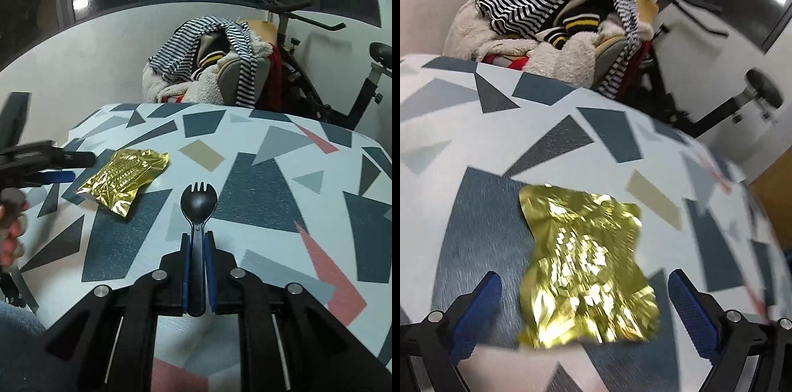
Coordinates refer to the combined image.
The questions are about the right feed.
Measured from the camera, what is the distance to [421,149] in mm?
161

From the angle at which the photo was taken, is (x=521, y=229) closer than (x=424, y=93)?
Yes

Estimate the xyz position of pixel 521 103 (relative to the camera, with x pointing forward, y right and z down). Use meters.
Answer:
(0.272, -0.103, -0.133)

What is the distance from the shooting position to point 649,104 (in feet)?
3.020

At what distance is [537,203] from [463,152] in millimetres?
100

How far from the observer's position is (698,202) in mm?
314

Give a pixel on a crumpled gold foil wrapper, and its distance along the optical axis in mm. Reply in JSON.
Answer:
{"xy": [585, 273], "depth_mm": 133}

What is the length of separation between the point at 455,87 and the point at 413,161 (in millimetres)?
158

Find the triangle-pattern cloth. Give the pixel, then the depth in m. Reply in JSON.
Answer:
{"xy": [410, 196], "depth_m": 0.133}

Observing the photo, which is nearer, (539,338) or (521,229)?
(539,338)

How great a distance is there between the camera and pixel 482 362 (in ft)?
0.307

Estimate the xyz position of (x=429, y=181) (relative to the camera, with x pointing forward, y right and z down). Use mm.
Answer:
(149, -146, -16)

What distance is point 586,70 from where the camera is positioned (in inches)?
17.71

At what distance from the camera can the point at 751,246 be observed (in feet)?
1.074

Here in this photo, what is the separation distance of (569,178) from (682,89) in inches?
45.44

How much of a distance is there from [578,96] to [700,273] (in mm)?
336

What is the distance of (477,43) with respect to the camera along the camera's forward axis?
0.454 m

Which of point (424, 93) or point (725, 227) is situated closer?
point (424, 93)

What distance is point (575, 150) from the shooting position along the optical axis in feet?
0.838
